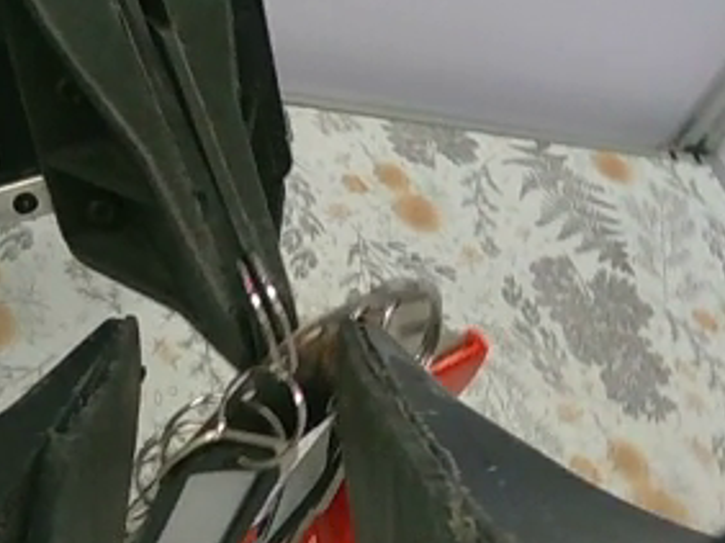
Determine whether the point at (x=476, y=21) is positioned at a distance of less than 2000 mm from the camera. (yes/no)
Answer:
Yes.
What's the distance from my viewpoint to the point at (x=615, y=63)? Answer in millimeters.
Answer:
Roughly 973 mm.
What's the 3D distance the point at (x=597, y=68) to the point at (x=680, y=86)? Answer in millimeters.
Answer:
Roughly 97 mm.
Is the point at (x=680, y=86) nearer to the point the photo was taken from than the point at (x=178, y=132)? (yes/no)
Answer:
No.
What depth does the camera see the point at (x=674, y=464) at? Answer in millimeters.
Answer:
Roughly 726 mm.
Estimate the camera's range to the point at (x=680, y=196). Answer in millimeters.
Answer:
Roughly 957 mm.
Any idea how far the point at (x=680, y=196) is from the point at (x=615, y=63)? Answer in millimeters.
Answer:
Roughly 139 mm.
